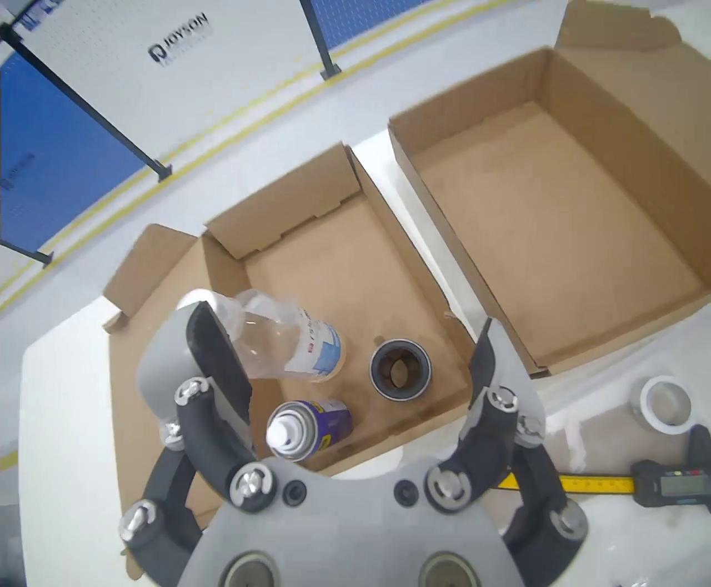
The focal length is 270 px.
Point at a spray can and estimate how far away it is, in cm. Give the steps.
Position in the image: (308, 424)
Endpoints: (309, 402), (309, 456)
Size in pixels = 456 − 402 = 54 px
True size ≈ 3.8 cm
Depth = focal length × true size / size in pixels = 270 × 3.8 / 54 = 19.0 cm
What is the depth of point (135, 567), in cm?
27.3
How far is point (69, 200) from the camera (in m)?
1.978
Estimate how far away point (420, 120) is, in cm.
32.1
